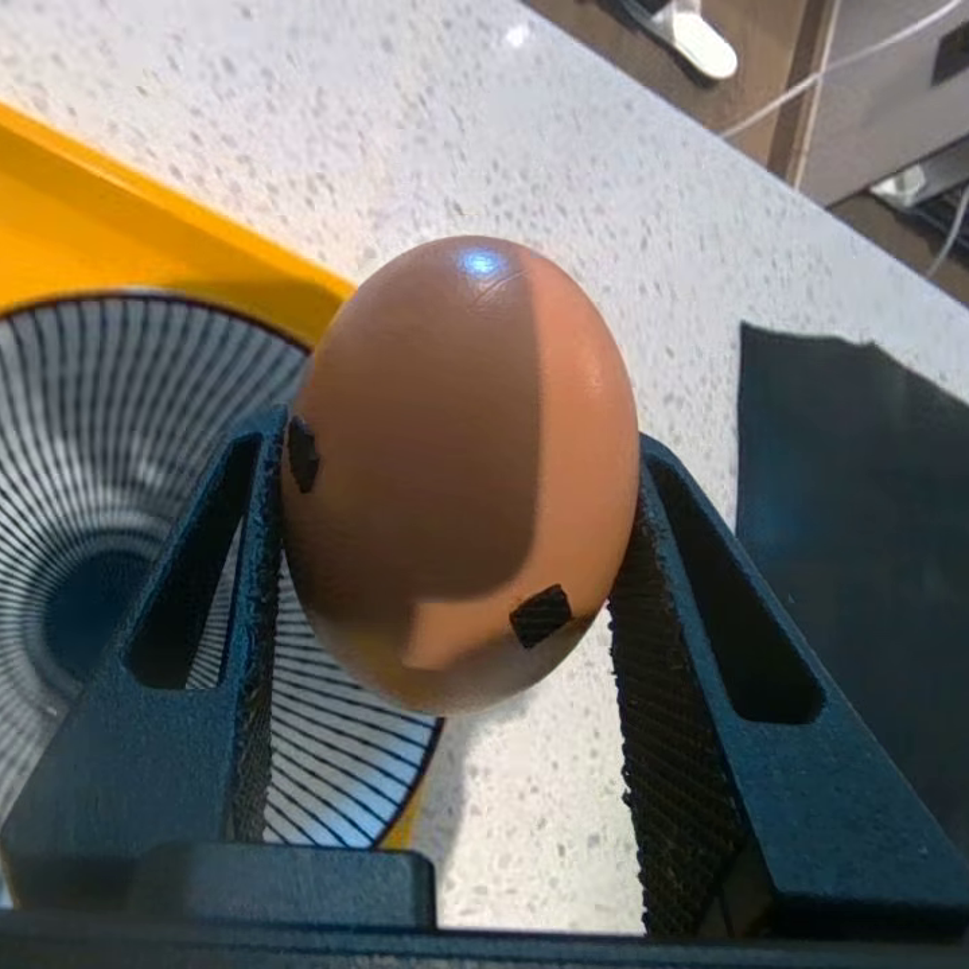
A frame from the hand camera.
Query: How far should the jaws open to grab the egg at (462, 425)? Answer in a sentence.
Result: A grasp on the egg at (462, 425) requires a jaw opening of about 4.0 centimetres.
